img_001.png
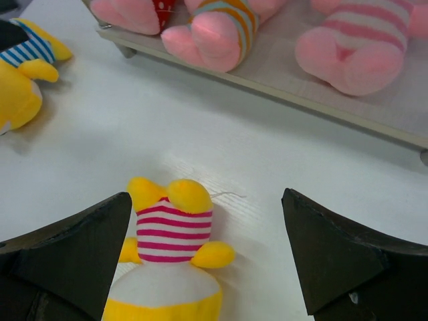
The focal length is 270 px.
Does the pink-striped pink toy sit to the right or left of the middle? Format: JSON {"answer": "right"}
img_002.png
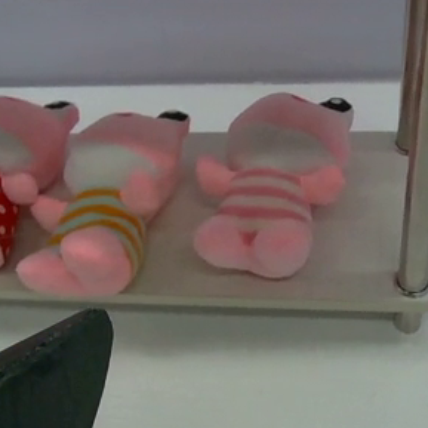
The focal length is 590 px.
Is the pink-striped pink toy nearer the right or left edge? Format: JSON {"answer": "right"}
